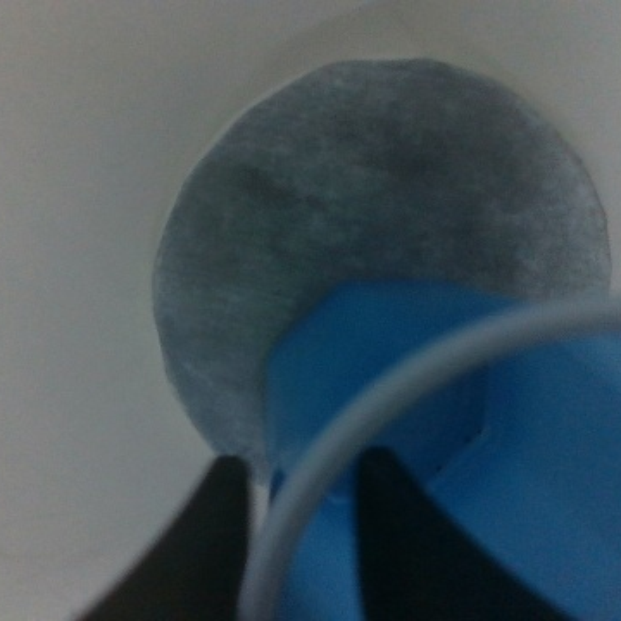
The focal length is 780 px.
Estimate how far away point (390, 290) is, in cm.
14.8
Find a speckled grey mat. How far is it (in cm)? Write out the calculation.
Pixel: (368, 206)
Edges: (159, 335), (553, 129)
Size in pixels = √((553 − 159)² + (335 − 129)²) = 445 px
True size ≈ 8.4 cm
Depth = focal length × true size ÷ size in pixels = 780 × 8.4 ÷ 445 = 14.7 cm
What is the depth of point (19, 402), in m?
0.153
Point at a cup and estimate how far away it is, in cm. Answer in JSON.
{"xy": [592, 466], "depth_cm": 16.7}
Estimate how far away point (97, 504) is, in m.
0.160
